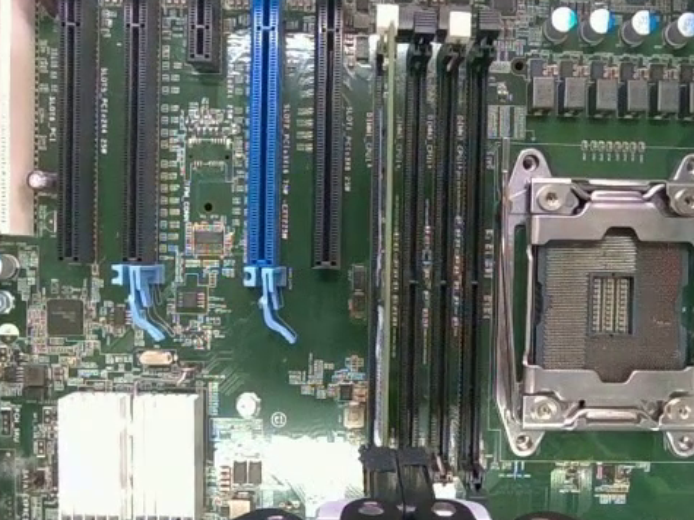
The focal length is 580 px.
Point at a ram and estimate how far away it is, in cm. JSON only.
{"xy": [383, 222], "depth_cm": 18.8}
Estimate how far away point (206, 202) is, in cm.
18.9
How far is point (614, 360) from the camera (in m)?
0.19
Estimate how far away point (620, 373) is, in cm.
19.0
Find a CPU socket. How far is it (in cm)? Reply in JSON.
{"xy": [617, 301], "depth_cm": 19.0}
